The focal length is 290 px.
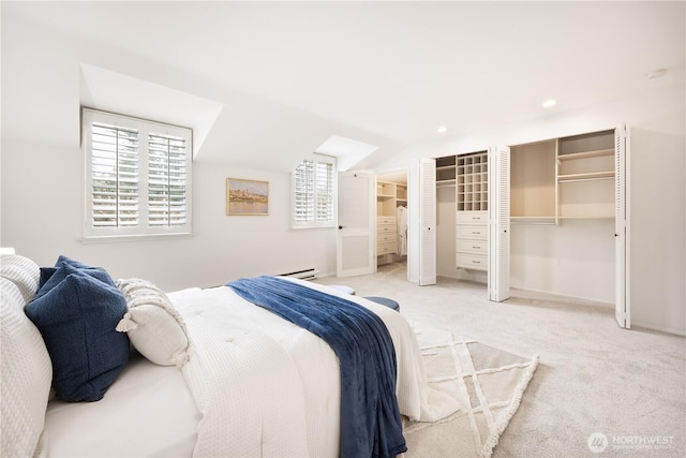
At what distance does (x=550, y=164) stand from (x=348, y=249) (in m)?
3.39

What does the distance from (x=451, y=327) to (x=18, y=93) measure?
14.4ft

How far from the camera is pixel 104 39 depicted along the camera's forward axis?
2.19 metres

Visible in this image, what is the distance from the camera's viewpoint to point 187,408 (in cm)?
96

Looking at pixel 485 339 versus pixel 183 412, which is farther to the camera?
pixel 485 339

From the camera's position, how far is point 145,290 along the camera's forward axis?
4.58ft

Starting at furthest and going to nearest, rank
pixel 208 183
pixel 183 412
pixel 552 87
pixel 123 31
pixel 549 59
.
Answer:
pixel 208 183
pixel 552 87
pixel 549 59
pixel 123 31
pixel 183 412

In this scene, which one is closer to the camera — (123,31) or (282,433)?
(282,433)

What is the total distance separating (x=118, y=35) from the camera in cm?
215

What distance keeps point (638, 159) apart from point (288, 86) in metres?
3.71

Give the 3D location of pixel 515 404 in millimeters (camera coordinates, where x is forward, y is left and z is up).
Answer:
(1725, -1015, -1037)

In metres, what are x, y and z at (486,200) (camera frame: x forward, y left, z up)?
(4.59, -2.24, 0.45)

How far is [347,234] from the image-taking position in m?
5.46

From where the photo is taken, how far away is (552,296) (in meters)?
4.00

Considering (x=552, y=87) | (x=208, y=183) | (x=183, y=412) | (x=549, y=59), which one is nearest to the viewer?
(x=183, y=412)

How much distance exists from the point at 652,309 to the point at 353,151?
175 inches

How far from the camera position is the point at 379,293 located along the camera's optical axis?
4312 millimetres

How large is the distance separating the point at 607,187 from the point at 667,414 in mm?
2921

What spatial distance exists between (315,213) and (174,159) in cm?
241

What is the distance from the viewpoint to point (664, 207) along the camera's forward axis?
2930 millimetres

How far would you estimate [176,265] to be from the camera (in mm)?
3756

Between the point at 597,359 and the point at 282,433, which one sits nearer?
the point at 282,433

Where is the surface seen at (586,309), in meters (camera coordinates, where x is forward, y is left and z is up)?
(3.46, -2.89, -0.95)
